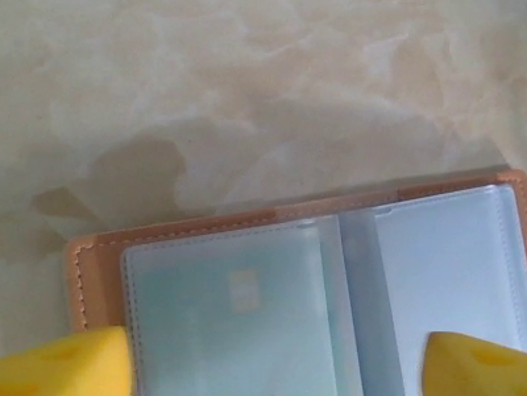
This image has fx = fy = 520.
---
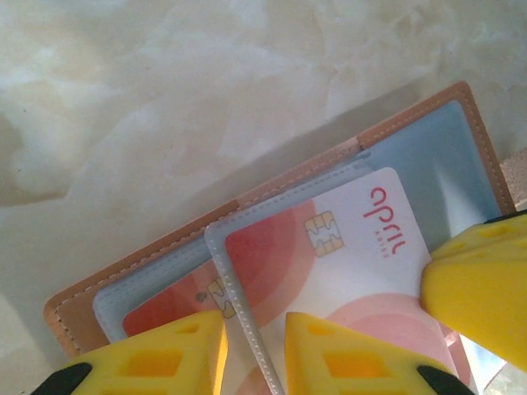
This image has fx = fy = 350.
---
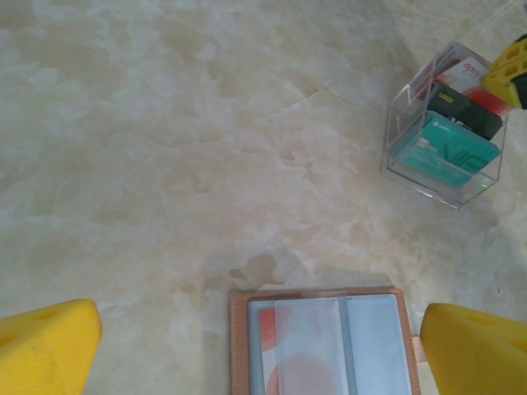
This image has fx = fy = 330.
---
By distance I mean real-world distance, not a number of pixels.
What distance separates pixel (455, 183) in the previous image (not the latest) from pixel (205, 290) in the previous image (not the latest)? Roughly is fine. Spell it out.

ten centimetres

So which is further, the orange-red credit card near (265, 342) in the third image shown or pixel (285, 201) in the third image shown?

pixel (285, 201) in the third image shown

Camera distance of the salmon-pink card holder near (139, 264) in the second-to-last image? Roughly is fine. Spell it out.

nine centimetres

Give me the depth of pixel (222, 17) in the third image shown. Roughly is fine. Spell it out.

thirty-two centimetres

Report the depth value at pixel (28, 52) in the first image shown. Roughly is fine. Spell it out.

thirteen centimetres

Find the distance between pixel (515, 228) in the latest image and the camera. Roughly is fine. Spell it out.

thirty-eight centimetres

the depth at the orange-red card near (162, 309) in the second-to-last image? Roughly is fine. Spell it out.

nine centimetres

